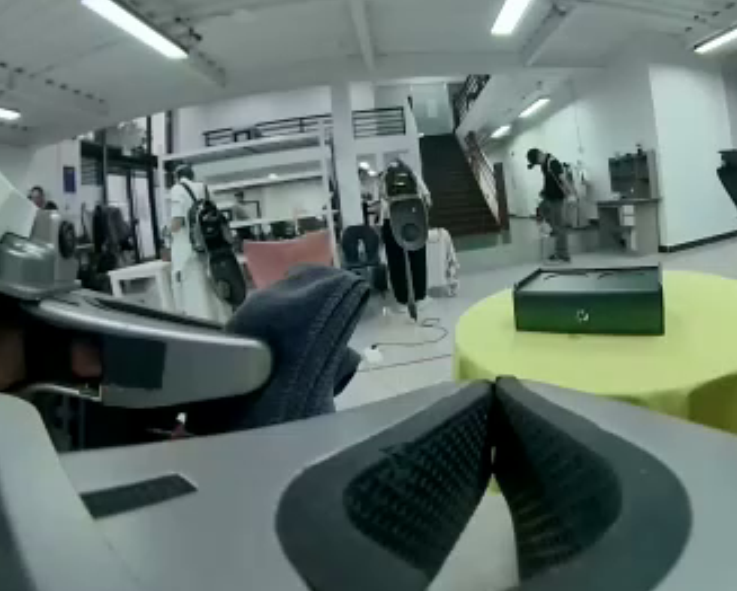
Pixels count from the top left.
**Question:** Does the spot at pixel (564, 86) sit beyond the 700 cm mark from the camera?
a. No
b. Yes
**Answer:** a

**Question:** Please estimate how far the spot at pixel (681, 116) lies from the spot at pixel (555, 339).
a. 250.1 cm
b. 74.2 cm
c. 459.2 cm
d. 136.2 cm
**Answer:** c

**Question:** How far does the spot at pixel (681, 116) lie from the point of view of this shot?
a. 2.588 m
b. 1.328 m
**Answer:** a

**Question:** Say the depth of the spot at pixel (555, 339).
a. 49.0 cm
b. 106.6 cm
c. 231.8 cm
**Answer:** a

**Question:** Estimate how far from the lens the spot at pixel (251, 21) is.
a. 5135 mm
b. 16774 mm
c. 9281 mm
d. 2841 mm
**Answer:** d

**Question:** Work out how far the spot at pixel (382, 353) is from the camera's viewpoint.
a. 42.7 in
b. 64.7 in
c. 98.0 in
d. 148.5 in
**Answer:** c

